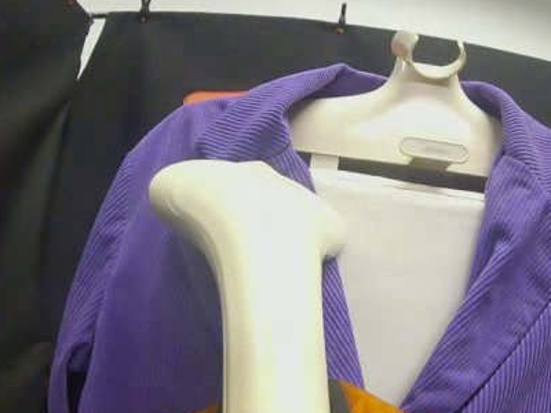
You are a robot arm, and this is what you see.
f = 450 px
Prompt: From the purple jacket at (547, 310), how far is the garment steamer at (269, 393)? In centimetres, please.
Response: around 21.3 cm

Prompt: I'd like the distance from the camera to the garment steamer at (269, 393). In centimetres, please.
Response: around 11.1 cm

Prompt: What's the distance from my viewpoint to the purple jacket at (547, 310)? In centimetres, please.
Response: around 23.7 cm

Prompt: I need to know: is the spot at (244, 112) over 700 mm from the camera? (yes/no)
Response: no

